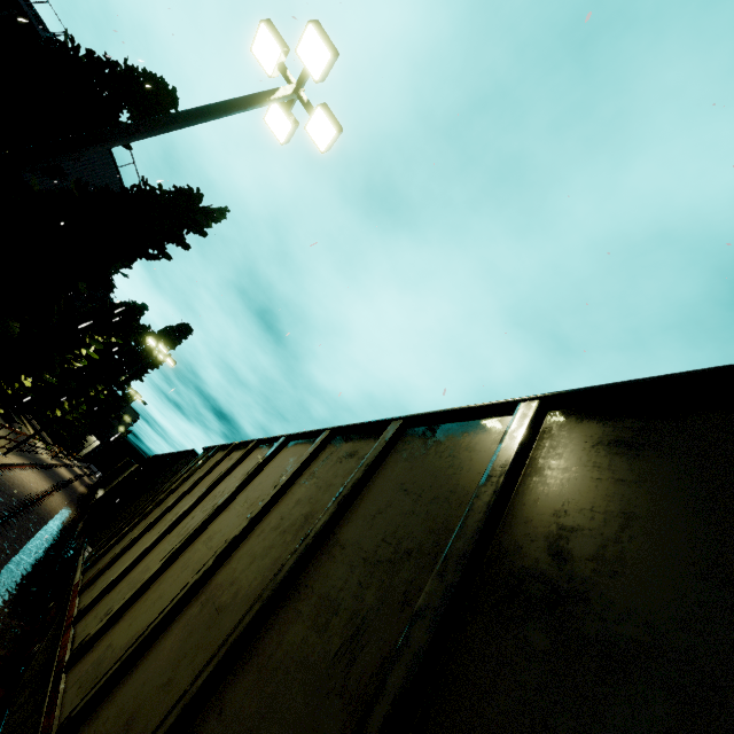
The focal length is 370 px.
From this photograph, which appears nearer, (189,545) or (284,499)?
(284,499)

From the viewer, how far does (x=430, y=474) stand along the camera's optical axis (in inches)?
87.4

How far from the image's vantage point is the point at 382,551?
6.32ft

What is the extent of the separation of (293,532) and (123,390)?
182ft

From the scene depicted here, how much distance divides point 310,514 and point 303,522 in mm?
74

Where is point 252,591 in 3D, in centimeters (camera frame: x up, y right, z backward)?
(-146, -74, -239)

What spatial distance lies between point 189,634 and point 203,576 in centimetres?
49

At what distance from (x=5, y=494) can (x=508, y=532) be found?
1889 cm

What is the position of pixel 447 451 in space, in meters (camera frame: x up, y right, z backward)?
(-0.53, 0.51, -2.30)

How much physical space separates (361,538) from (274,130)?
31.0 feet

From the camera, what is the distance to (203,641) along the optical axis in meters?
2.27

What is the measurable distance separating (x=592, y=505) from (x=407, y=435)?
1528mm

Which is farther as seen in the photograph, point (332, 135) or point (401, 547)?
point (332, 135)

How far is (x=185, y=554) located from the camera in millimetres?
3748

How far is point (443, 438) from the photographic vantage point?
246cm

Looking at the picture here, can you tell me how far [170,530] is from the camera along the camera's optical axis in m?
4.77

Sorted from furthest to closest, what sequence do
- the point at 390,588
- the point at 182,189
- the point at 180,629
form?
the point at 182,189 → the point at 180,629 → the point at 390,588

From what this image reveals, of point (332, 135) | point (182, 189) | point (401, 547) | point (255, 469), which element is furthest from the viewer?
point (182, 189)

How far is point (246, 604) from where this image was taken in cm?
231

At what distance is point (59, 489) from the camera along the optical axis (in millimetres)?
24859

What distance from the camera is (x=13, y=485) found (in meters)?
15.7

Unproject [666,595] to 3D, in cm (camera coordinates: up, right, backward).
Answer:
(-64, 84, -103)

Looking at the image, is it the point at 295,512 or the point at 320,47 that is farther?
the point at 320,47
